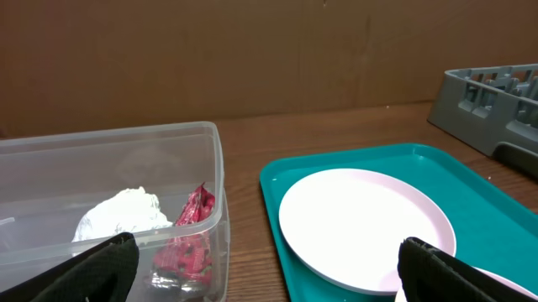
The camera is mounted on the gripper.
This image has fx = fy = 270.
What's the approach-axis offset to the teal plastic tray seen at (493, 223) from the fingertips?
around 7.1 inches
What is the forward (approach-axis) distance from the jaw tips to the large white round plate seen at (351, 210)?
around 8.0 inches
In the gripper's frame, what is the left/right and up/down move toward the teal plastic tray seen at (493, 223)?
right: 10.4 inches, down: 5.7 inches
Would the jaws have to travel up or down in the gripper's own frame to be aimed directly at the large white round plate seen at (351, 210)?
down
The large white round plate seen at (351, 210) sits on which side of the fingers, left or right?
right
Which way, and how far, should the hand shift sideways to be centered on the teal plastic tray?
right: 10.4 inches
